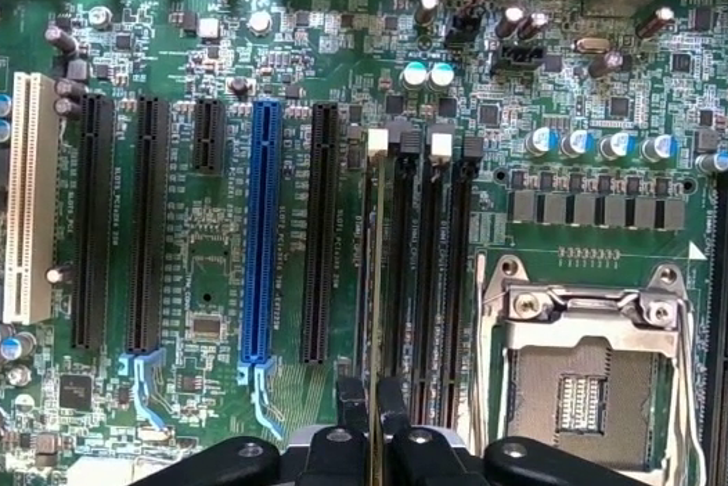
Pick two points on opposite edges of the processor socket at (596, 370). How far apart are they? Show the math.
True size ≈ 7.7 cm
Edge pixels: (476, 361), (693, 379)
Size in pixels = √((693 - 476)² + (379 - 361)²) = 218 px
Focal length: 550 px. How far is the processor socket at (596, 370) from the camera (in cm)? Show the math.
Distance from the camera = focal length × true size / size in pixels = 550 × 7.7 / 218 = 19.4 cm
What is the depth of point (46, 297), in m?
0.19
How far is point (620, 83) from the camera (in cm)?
19.1
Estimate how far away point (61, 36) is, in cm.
18.7
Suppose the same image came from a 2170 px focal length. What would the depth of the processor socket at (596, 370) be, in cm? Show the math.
Distance from the camera = focal length × true size / size in pixels = 2170 × 7.7 / 218 = 76.6 cm
